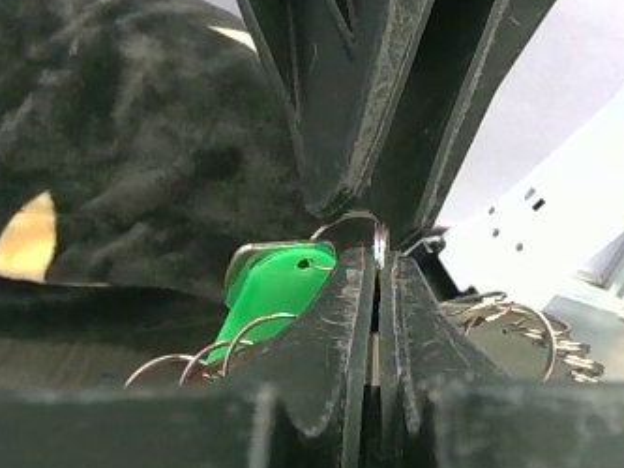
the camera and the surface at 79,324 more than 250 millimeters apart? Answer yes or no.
yes
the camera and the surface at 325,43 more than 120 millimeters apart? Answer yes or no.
yes
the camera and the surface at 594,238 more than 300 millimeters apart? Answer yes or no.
yes
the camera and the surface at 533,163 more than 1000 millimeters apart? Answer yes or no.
no
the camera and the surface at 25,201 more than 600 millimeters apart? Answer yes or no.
no
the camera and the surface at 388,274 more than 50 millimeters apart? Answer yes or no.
yes
